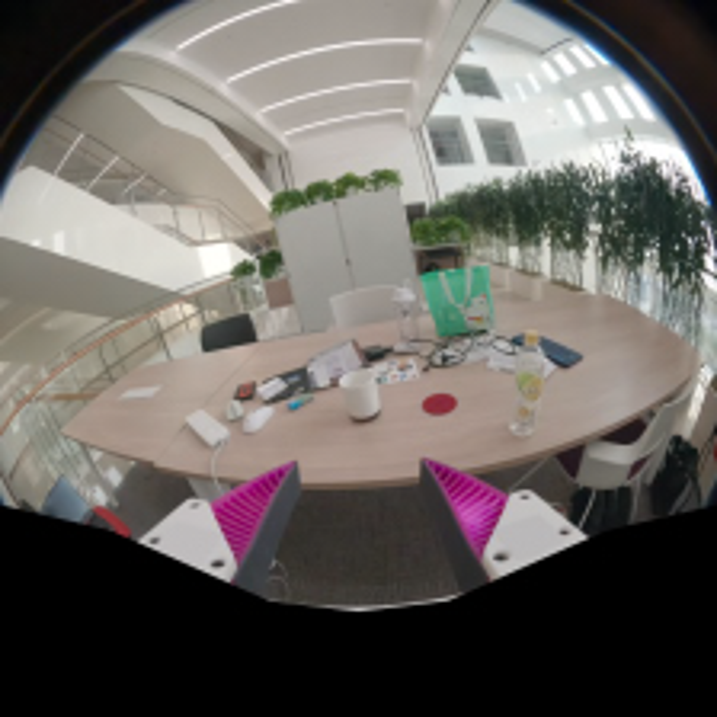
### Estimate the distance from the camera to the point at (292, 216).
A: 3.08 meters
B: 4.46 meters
A: 3.08 meters

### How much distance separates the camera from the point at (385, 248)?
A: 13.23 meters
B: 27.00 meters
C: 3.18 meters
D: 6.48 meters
C: 3.18 meters

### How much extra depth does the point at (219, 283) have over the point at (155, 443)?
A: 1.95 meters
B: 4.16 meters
B: 4.16 meters

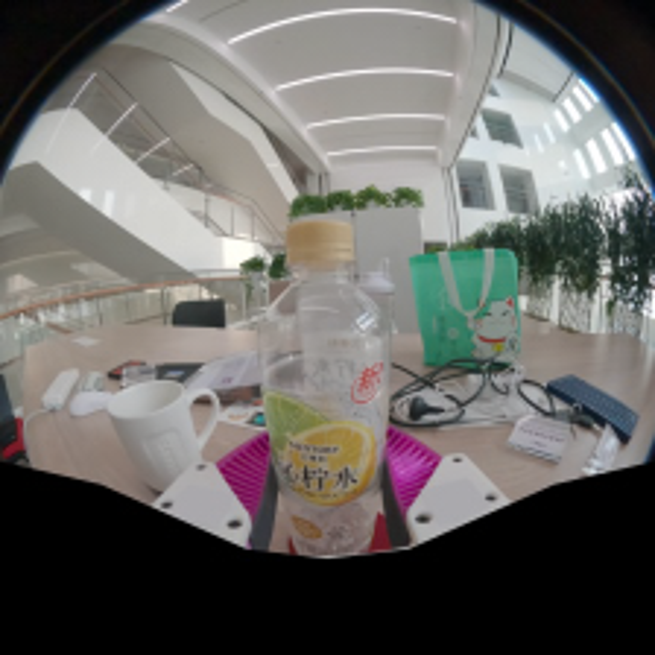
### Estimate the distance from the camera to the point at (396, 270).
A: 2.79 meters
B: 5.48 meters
A: 2.79 meters

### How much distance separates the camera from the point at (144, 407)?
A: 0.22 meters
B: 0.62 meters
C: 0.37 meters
A: 0.22 meters

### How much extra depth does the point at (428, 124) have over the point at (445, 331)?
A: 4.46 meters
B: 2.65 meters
A: 4.46 meters

